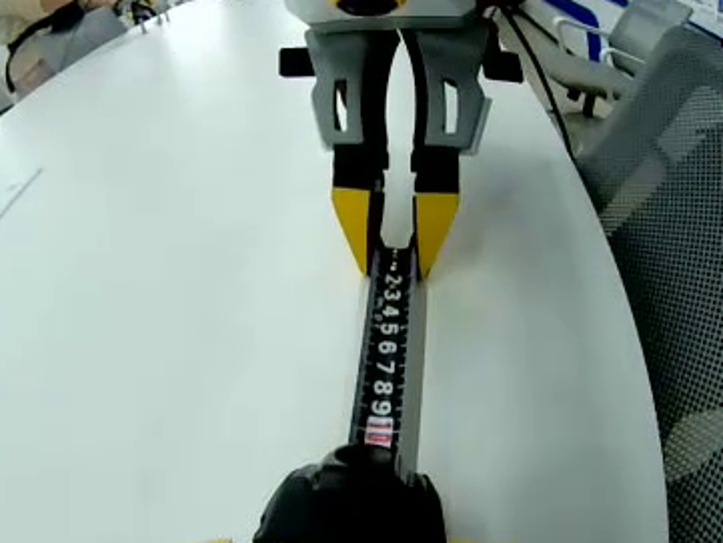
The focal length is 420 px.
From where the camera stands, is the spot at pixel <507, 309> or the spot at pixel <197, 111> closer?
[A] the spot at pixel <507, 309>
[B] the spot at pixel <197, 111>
A
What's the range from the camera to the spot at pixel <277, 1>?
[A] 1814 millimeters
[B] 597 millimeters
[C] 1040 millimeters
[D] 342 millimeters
C
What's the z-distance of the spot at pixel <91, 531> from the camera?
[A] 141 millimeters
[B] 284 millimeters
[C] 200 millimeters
A
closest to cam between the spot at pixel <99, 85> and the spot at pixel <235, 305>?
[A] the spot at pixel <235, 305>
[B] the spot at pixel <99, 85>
A
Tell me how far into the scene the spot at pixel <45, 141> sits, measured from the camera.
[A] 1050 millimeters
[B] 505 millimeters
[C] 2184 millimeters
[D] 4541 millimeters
B
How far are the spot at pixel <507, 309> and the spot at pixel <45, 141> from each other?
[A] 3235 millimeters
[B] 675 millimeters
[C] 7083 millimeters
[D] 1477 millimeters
B
